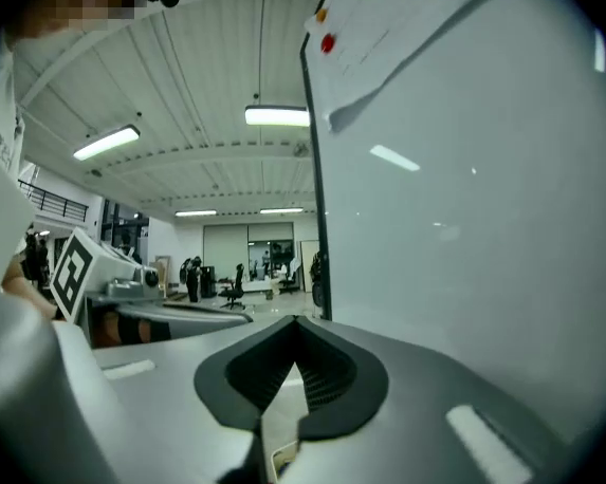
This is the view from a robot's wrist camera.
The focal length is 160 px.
[request] How far does the point at <259, 152> lie from the point of view of this shot? Answer in metres. A rough figure will do. Return JSON.
[reply] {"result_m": 2.1}
[request] Say the depth of the point at <219, 199>. Answer in metres. A rough figure will do. Return JSON.
[reply] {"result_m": 3.8}
[request] What's the depth to the point at <173, 237>? Answer in metres. A rough figure will do. Return JSON.
[reply] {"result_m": 4.1}
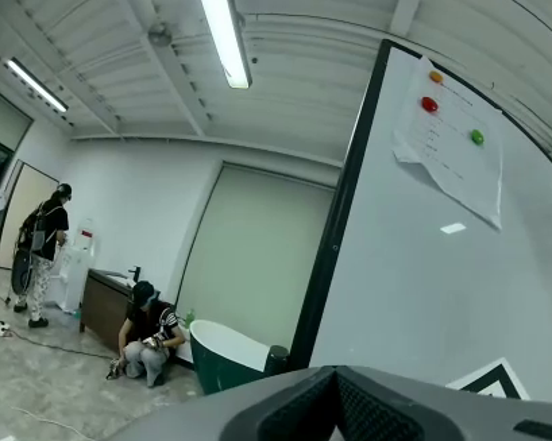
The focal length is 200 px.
[request] How far does the point at <483, 229> lie from the point of view of this shot? Answer in metres. A rough figure will do. Return JSON.
[reply] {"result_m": 0.2}
[request] Say the depth of the point at <250, 366>. Answer in metres. A rough figure will do. Return JSON.
[reply] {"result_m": 1.3}
[request] What's the depth to the point at <196, 329>? Answer in metres. A rough figure will do. Return JSON.
[reply] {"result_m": 1.6}
